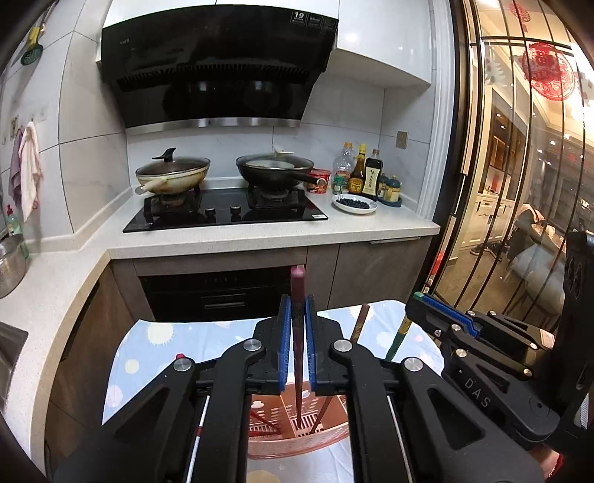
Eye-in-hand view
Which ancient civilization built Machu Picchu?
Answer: Machu Picchu was built by the Inca civilization.
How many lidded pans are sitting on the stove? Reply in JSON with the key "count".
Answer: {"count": 2}
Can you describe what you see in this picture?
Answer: Your black gripper is holding a dark stick over a pink basket on a table with a light blue dotted cover, in a kitchen with a stove, pans and bottles on the counter behind.
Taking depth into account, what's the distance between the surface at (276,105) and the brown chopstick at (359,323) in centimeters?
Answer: 101.8 cm
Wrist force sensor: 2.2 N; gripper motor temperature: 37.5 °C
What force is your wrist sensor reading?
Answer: My wrist force sensor is reading 2.2 N.
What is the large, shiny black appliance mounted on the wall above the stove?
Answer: A range hood
